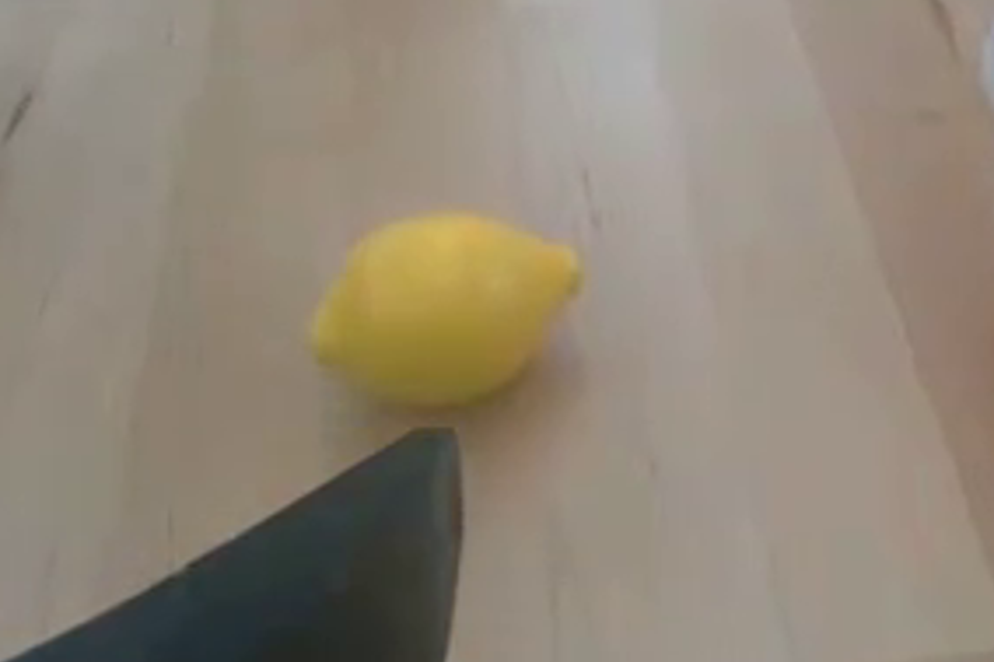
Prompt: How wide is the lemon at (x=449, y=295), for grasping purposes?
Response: 1.8 in

